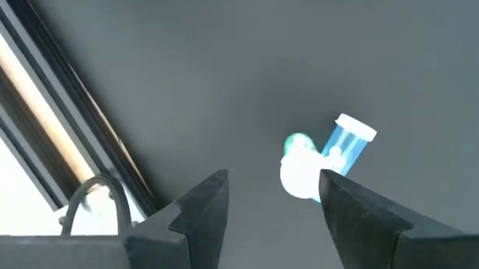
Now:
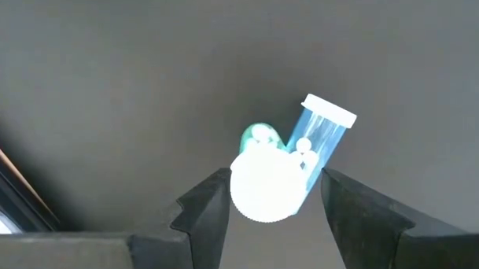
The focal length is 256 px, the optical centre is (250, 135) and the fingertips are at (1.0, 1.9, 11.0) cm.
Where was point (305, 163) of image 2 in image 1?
[335, 165]
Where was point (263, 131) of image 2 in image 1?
[301, 140]
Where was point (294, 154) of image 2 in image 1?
[327, 158]
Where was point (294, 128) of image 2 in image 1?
[329, 138]
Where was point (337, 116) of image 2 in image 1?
[362, 132]
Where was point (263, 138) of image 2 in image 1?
[301, 145]
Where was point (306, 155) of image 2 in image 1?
[336, 159]
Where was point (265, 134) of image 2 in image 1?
[303, 142]
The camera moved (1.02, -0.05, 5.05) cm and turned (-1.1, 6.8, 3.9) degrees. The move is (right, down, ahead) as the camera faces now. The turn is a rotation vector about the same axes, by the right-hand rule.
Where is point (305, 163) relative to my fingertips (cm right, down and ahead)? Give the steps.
In image 1: (335, 165)
Lens distortion: small
Corrected for the turn = (335, 165) rotated by (1.1, -6.8, -3.9) degrees = (304, 155)
Parallax in y = 155 − 163 = -8 px, too small to triangulate
Estimated depth ≈ 13.0 cm
Right of the camera = (x − centre x) × depth ÷ focal length = (305 − 250) × 13.0 ÷ 256 = 2.8 cm
Down from the camera = (y − centre y) × depth ÷ focal length = (163 − 135) × 13.0 ÷ 256 = 1.4 cm
From the fingertips = (right, down, depth) − fingertips = (2.8, 1.4, 13.0) − (1.0, 1.9, 11.0) = (1.8, -0.5, 2.0) cm
Between the fingers? no
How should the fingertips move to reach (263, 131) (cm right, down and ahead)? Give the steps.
In image 1: (301, 140)
Lens distortion: small
Corrected for the turn = (301, 140) rotated by (1.1, -6.8, -3.9) degrees = (270, 133)
Parallax in x = 270 − 263 = 7 px, too small to triangulate
Estimated depth ≈ 13.4 cm
Right of the camera = (x − centre x) × depth ÷ focal length = (263 − 250) × 13.4 ÷ 256 = 0.7 cm
Down from the camera = (y − centre y) × depth ÷ focal length = (131 − 135) × 13.4 ÷ 256 = -0.2 cm
From the fingertips = (right, down, depth) − fingertips = (0.7, -0.2, 13.4) − (1.0, 1.9, 11.0) = (-0.3, -2.1, 2.4) cm
Between the fingers? no
